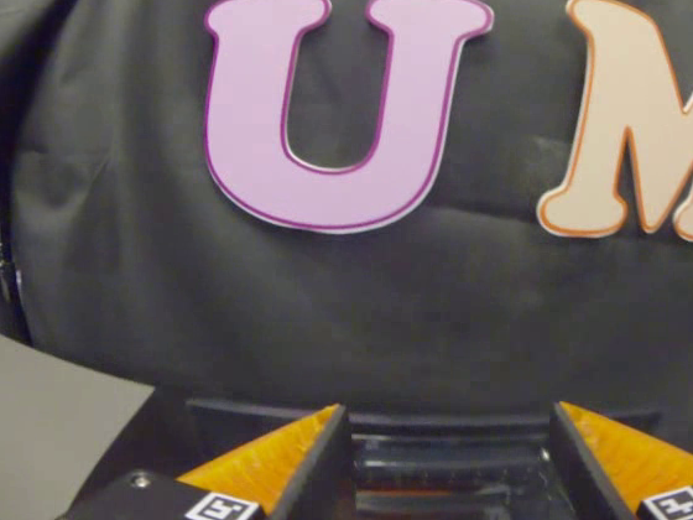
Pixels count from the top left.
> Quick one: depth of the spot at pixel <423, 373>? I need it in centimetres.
46.6 cm
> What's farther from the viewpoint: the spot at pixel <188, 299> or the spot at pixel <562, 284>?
The spot at pixel <188, 299>
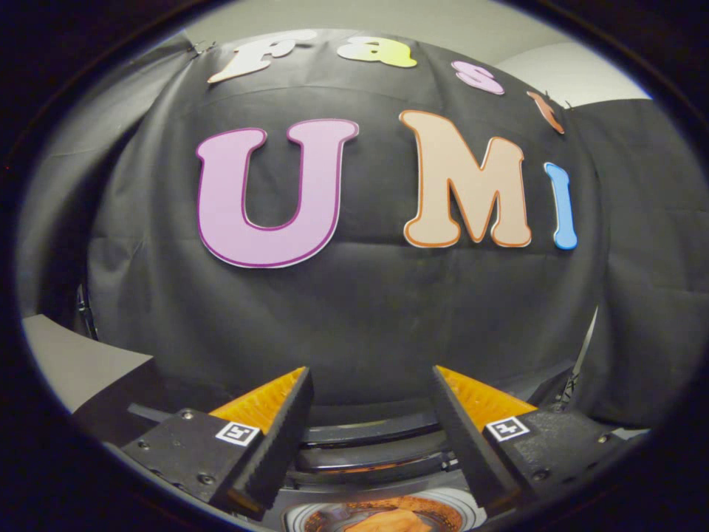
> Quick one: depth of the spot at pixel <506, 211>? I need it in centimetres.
41.2 cm
